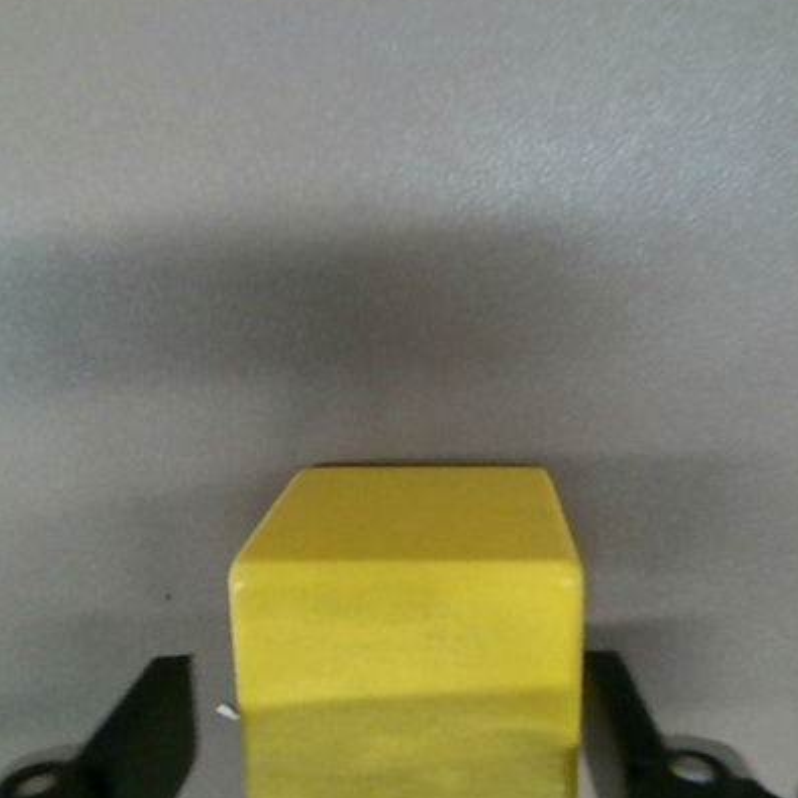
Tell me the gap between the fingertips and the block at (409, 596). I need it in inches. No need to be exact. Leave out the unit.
2
